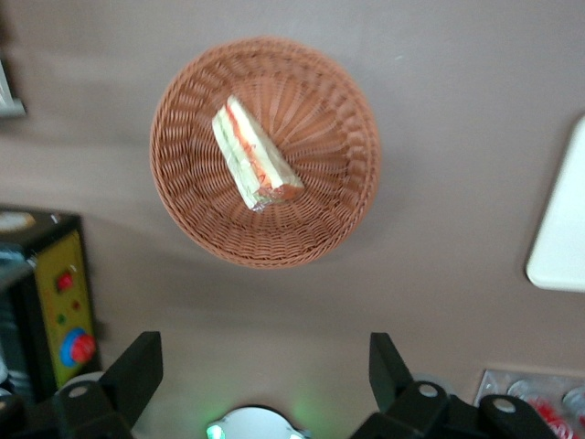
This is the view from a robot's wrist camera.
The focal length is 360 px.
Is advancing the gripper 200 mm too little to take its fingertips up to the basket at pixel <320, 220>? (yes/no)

yes

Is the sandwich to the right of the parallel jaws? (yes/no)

no

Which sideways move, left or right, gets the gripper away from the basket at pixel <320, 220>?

left

